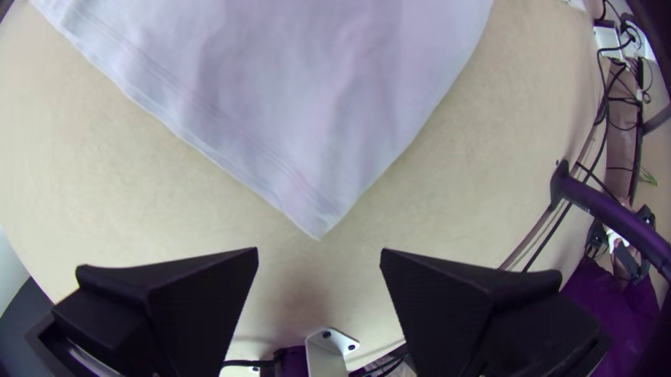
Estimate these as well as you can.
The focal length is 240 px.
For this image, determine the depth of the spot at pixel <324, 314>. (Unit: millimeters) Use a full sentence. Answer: From where the picture was taken, the spot at pixel <324, 314> is about 182 mm away.
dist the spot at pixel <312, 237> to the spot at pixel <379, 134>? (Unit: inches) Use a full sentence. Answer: The actual distance between the spot at pixel <312, 237> and the spot at pixel <379, 134> is close to 2.9 in.
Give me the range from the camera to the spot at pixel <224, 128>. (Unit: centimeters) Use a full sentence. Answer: In camera coordinates, the spot at pixel <224, 128> has a depth of 11.8 cm.
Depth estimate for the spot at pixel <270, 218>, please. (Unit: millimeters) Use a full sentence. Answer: Relative to the camera, the spot at pixel <270, 218> sits at a depth of 142 mm.
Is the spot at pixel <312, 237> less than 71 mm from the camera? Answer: No.
